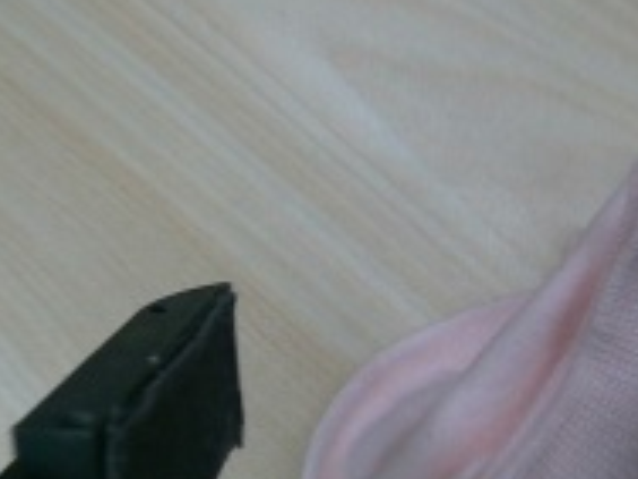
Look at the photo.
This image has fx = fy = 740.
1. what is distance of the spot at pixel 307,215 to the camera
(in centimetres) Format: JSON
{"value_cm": 16.4}
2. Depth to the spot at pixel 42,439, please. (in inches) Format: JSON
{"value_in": 2.6}
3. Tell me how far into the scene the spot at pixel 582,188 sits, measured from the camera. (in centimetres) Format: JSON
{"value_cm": 15.5}
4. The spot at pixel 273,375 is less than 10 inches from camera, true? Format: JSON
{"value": true}
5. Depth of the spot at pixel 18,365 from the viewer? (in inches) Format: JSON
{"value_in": 6.4}
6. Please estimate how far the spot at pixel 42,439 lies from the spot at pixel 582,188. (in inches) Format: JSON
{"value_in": 4.8}
